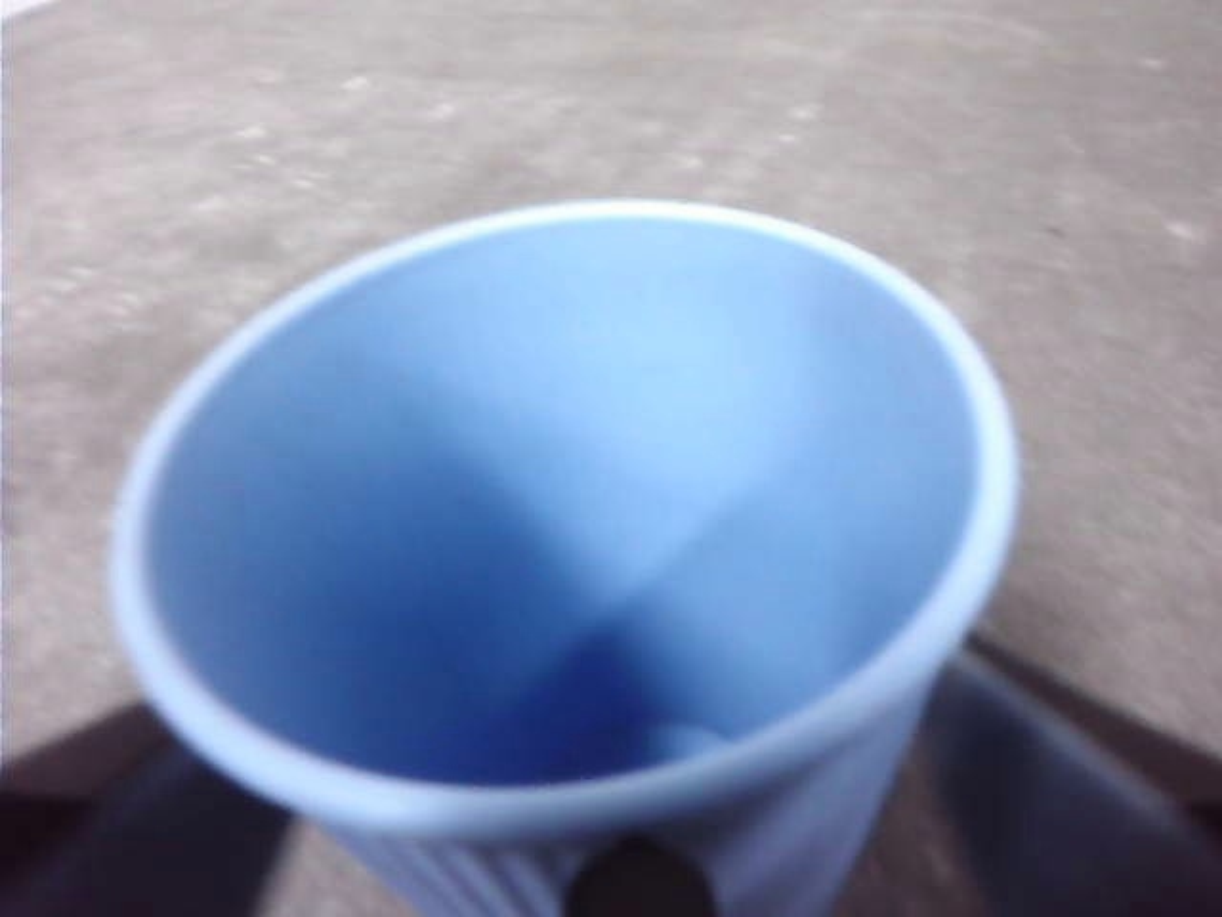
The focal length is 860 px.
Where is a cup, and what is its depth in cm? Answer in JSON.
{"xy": [575, 553], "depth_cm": 13.6}
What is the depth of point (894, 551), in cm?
9.6
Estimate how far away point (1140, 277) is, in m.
0.268
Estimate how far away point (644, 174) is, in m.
0.365
